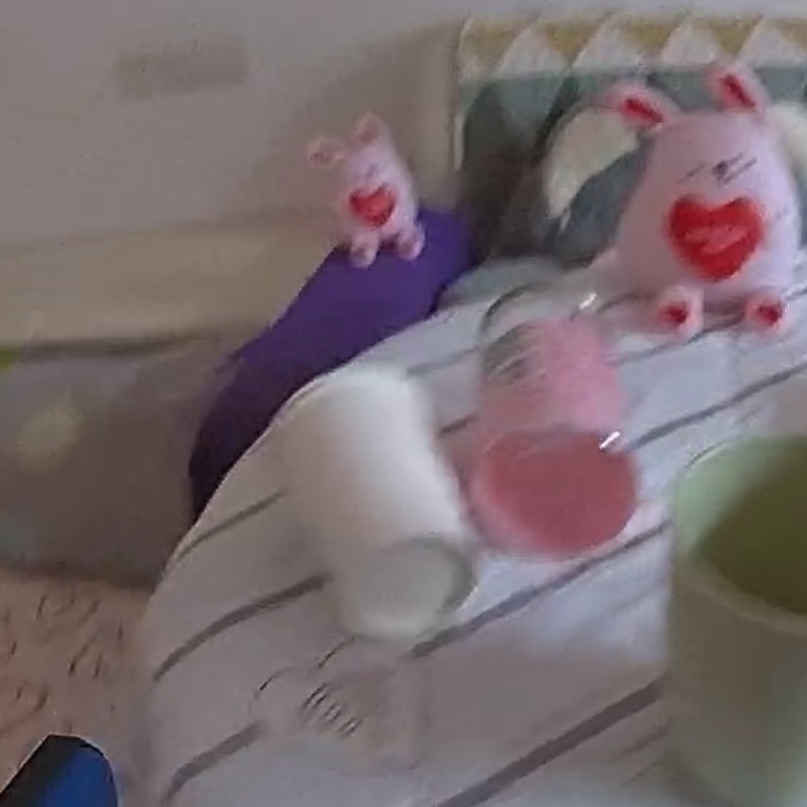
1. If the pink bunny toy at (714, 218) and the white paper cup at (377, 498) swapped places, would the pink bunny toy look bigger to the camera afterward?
yes
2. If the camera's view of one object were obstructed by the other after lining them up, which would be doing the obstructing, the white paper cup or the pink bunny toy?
the white paper cup
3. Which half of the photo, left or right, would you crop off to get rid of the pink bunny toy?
right
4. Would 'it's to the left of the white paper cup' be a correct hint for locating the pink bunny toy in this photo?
no
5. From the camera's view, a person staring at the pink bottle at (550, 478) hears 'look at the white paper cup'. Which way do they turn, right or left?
left
